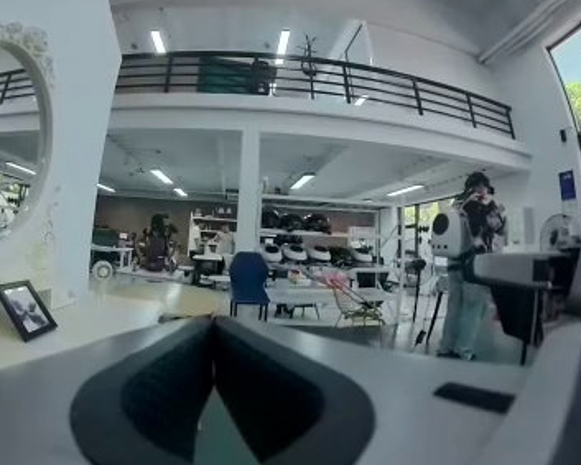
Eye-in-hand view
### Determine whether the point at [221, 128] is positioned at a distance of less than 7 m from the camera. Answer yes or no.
Yes.

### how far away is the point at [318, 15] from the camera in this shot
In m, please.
About 3.98 m.

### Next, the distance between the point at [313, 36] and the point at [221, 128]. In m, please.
About 3.12 m.

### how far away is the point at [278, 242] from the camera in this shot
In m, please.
About 3.93 m.

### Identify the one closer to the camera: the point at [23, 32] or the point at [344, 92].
The point at [23, 32].

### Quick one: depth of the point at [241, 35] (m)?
About 3.83 m.

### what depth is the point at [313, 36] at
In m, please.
About 4.40 m.

